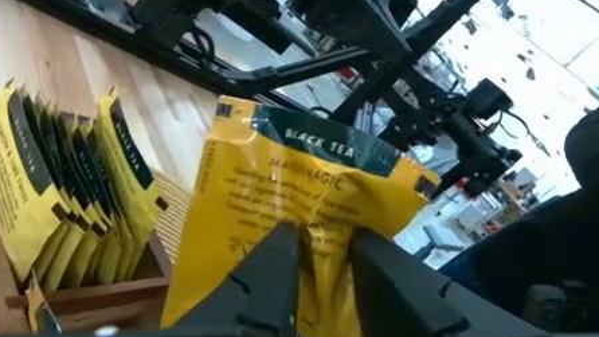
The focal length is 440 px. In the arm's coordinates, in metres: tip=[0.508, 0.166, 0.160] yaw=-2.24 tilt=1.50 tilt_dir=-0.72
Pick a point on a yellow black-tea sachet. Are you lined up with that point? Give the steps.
Yellow black-tea sachet: pixel (301, 212)
Spot straight below the gripper: (331, 243)
Gap right in the image ~ -0.012 m
Gap up in the image ~ -0.002 m
Image right, in the arm's axes = (cos(yaw), sin(yaw)) = (cos(-2.24), sin(-2.24)) = (-0.620, -0.784)
Image up, in the arm's axes = (-sin(yaw), cos(yaw)) = (0.784, -0.620)
Move = gap right * image right + gap up * image up = -0.012 * (-0.620, -0.784) + (-0.002) * (0.784, -0.620) = (0.006, 0.011) m
Goal = tip + move = (0.508, 0.166) + (0.006, 0.011) = (0.514, 0.177) m
Length of the move = sqrt(0.006**2 + 0.011**2) = 0.013 m
Lined up (within 0.02 m)? 0.013 < 0.02, so yes
